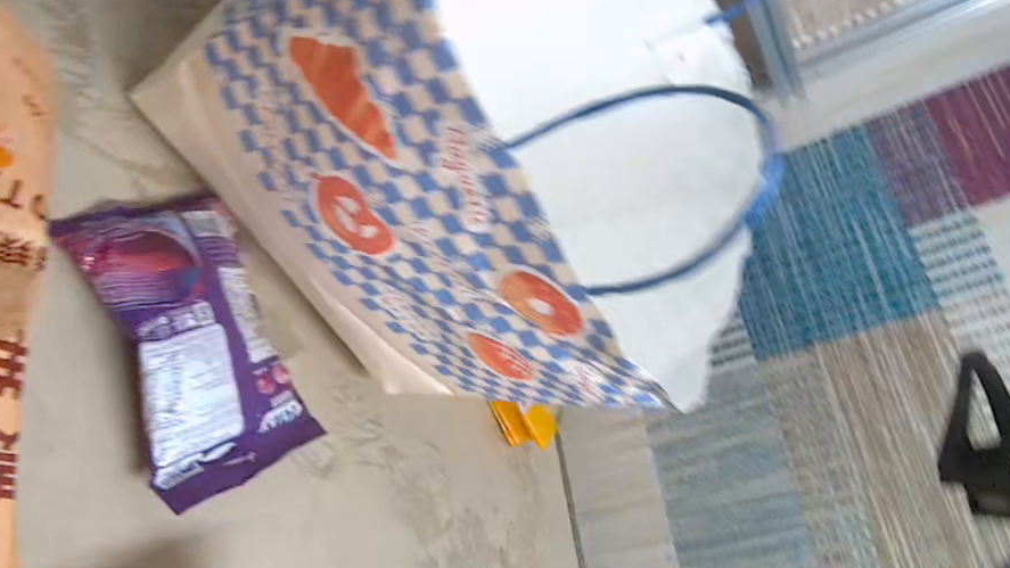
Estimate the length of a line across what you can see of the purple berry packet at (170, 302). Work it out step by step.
Physical size ≈ 16.3 cm
Edge pixels: (129, 206), (246, 480)
Size in the image = sqrt((246 - 129)^2 + (480 - 206)^2) = 298 px
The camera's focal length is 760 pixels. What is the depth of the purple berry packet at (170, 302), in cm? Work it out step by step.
Distance from the camera = focal length * physical size / size in the image = 760 * 16.3 / 298 = 41.6 cm
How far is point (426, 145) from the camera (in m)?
0.340
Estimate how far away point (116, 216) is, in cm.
43.8
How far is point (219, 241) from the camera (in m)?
0.487
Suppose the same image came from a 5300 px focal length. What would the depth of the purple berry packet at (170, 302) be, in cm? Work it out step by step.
Distance from the camera = focal length * physical size / size in the image = 5300 * 16.3 / 298 = 289.9 cm
